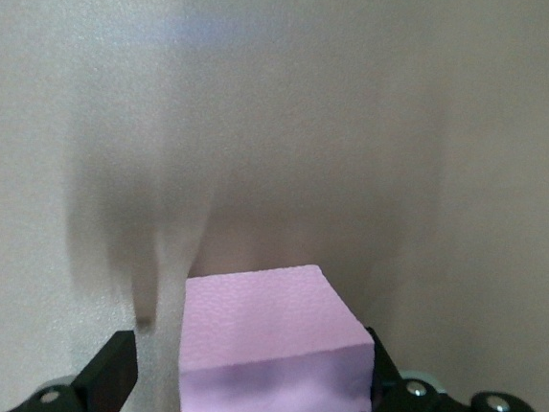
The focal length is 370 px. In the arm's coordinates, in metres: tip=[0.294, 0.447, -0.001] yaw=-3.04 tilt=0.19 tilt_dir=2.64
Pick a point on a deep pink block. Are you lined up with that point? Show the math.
Deep pink block: pixel (278, 354)
Where the gripper would land: (245, 331)
Gap right in the picture ≈ 0.004 m
Gap up in the picture ≈ 0.027 m (as if seen from straight overhead; perspective puts the point's pixel below the landing spot)
Picture right, in the arm's axes = (cos(yaw), sin(yaw)) = (cos(-3.04), sin(-3.04)) = (-0.995, -0.101)
Picture up, in the arm's axes = (-sin(yaw), cos(yaw)) = (0.101, -0.995)
Move = gap right · picture right + gap up · picture up = 0.004 · (-0.995, -0.101) + 0.027 · (0.101, -0.995) = (-0.001, -0.027) m
Target = tip + move = (0.294, 0.447) + (-0.001, -0.027) = (0.293, 0.420) m
Distance to move = √((-0.001)² + (-0.027)²) = 0.027 m
Lined up (within 0.02 m)? 0.027 ≥ 0.02, so no
